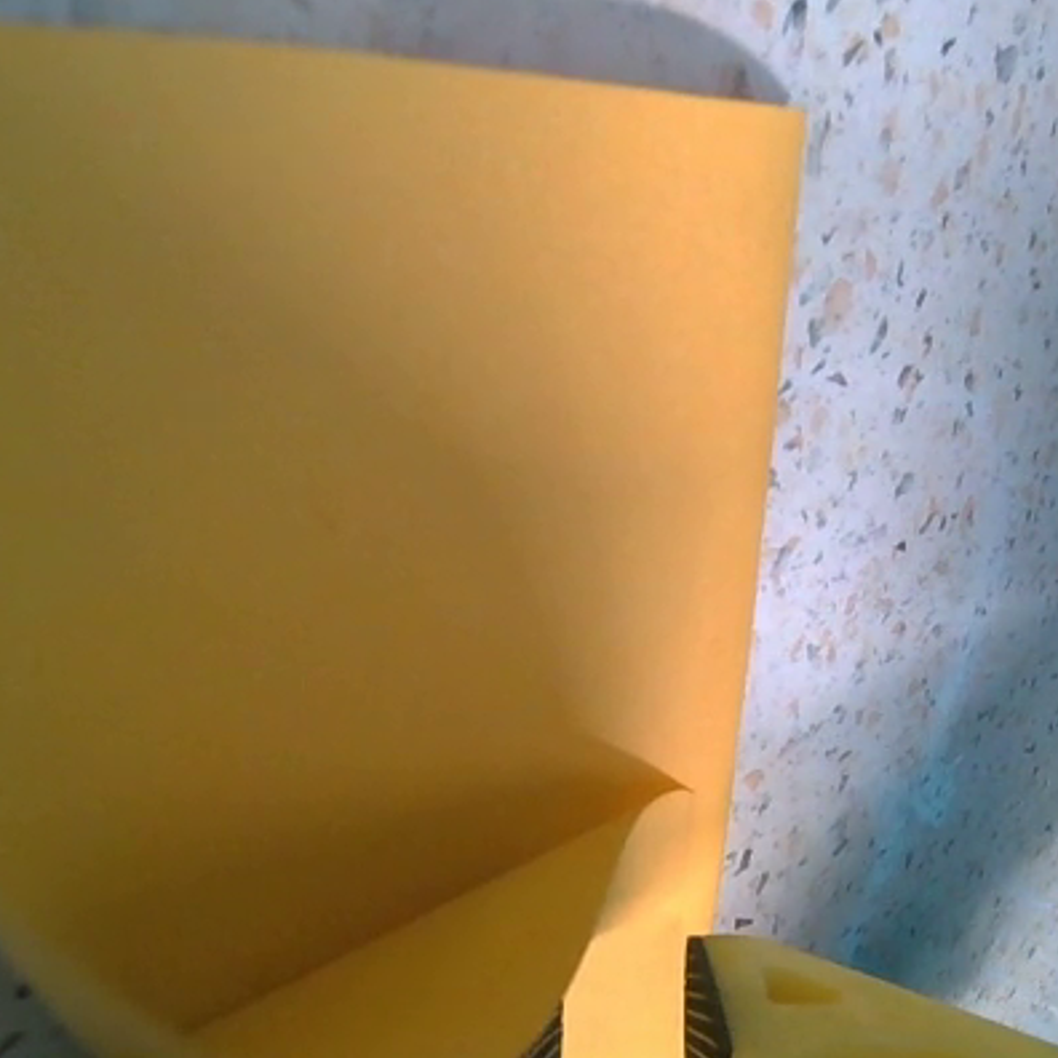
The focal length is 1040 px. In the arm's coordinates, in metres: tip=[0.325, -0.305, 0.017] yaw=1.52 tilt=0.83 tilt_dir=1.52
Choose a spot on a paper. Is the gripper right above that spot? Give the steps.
Paper: pixel (265, 428)
Where the gripper would land: (595, 966)
Gap right in the image: about -0.023 m
Gap up in the image: about 0.056 m
Image right, in the arm's axes = (cos(yaw), sin(yaw)) = (cos(1.52), sin(1.52)) = (0.051, 0.999)
Image up, in the arm's axes = (-sin(yaw), cos(yaw)) = (-0.999, 0.051)
Move = gap right * image right + gap up * image up = -0.023 * (0.051, 0.999) + 0.056 * (-0.999, 0.051) = (-0.057, -0.020) m
Target = tip + move = (0.325, -0.305) + (-0.057, -0.020) = (0.268, -0.325) m
Distance to move = sqrt((-0.057)^2 + (-0.020)^2) = 0.060 m
Lined up (within 0.02 m)? 0.060 >= 0.02, so no
